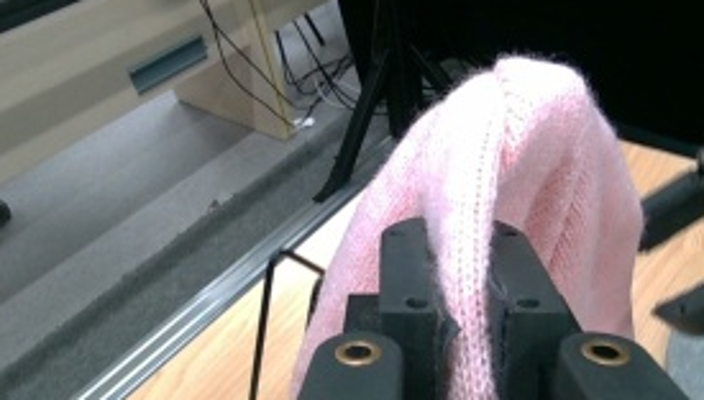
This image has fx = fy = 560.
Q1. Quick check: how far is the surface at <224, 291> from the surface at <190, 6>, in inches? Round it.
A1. I'd say 27 inches.

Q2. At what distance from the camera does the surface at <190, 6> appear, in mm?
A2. Maybe 1375 millimetres.

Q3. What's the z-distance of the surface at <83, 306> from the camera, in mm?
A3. The surface at <83, 306> sits about 1317 millimetres away.

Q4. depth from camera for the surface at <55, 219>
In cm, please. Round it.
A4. The surface at <55, 219> sits about 159 centimetres away.

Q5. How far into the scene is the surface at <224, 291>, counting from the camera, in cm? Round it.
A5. 128 centimetres.

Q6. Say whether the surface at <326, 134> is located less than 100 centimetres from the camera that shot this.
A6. Nope.

